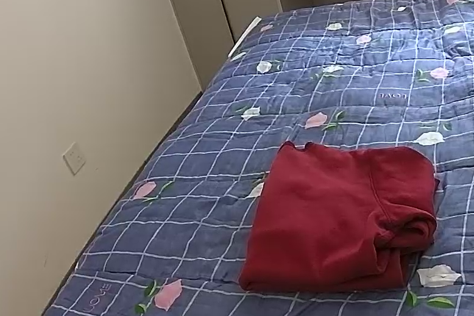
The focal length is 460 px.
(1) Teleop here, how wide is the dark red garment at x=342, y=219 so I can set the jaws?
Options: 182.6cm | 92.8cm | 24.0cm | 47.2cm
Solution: 24.0cm
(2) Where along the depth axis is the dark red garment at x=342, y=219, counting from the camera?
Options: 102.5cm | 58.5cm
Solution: 58.5cm
